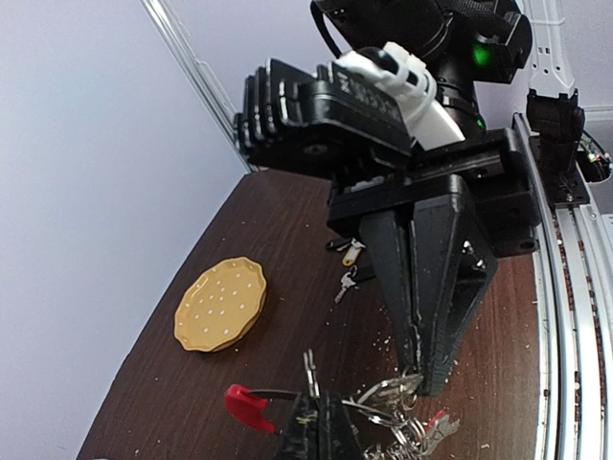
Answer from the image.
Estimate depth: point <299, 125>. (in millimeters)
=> 72
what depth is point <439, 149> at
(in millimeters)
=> 127
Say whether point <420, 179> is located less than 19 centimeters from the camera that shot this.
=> yes
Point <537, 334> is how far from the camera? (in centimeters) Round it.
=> 29
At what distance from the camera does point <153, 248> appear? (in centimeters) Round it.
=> 66
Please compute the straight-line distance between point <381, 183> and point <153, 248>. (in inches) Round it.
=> 26
